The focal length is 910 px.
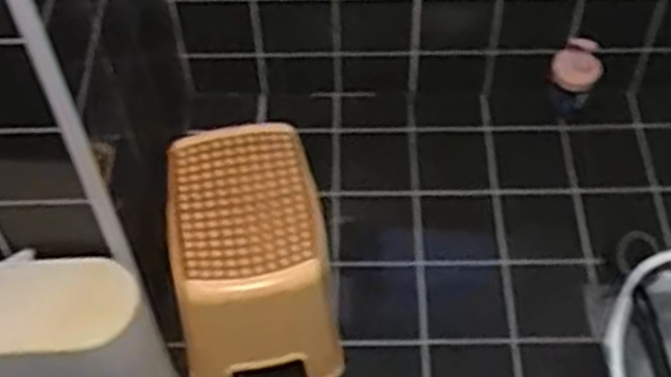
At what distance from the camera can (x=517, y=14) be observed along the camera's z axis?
1.663 metres

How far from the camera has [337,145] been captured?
1.839 m

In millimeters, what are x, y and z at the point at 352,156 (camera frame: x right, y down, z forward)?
(34, -65, 1801)

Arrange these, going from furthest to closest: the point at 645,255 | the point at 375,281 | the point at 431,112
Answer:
the point at 431,112
the point at 375,281
the point at 645,255

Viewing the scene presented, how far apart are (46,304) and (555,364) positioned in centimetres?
80.3

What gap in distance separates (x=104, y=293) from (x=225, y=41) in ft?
2.144

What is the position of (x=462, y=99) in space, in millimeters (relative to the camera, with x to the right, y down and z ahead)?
(252, -177, 1786)

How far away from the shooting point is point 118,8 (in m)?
1.582

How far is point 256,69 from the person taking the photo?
180.1 centimetres

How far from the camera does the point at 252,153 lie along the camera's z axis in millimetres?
1445

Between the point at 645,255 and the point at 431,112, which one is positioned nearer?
the point at 645,255

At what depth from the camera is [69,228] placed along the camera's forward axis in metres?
1.242

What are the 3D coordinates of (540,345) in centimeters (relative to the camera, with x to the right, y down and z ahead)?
(34.2, 26.0, 153.4)

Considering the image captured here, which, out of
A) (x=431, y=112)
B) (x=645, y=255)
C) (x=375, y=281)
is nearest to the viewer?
(x=645, y=255)

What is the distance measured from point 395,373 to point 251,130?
47.3cm

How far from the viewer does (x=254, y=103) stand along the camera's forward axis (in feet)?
6.077

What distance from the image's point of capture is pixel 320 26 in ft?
5.624

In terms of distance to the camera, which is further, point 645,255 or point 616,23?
point 616,23

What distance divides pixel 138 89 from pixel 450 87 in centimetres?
60.6

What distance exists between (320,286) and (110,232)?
0.986 ft

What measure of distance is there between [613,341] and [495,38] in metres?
0.627

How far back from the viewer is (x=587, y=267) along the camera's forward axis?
1.592m
